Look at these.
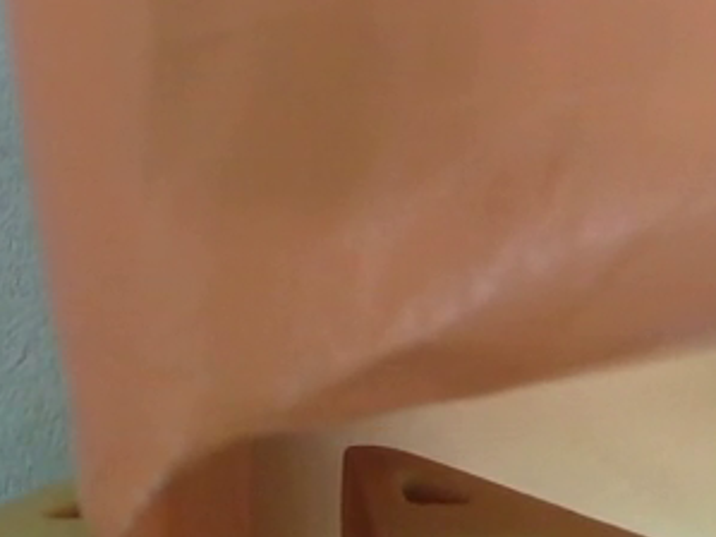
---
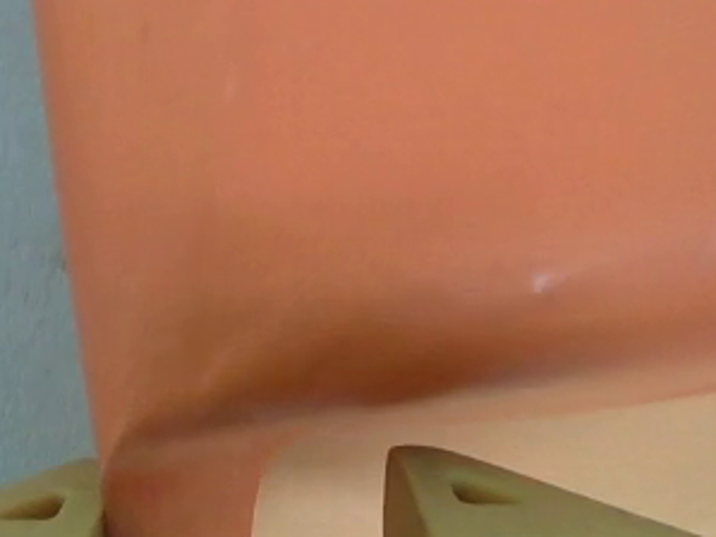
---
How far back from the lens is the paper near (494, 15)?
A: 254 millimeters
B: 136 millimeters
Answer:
B
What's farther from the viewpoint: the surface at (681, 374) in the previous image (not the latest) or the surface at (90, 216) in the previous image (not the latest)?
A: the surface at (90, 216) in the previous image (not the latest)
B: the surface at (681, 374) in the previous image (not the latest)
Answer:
B
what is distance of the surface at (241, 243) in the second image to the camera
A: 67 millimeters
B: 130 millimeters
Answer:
B
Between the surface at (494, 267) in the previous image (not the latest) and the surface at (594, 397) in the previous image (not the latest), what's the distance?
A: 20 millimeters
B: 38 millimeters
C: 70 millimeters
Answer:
A
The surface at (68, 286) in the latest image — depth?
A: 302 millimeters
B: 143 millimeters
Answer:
B
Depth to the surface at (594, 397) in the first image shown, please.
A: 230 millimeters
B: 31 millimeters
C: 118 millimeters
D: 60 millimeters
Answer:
C
